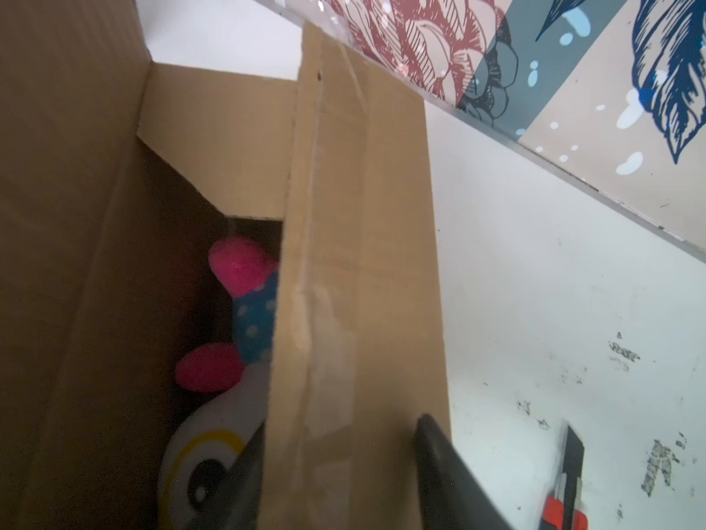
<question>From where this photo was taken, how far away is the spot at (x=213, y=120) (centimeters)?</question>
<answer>12.4cm</answer>
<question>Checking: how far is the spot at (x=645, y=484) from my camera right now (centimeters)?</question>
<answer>26.5cm</answer>
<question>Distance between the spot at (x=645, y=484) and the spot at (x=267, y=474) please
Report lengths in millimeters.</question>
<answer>363mm</answer>
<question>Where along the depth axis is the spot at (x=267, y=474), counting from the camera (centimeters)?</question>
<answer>6.8cm</answer>
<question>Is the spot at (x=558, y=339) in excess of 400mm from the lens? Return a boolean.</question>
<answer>false</answer>
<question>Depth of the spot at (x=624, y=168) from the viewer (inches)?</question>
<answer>13.6in</answer>
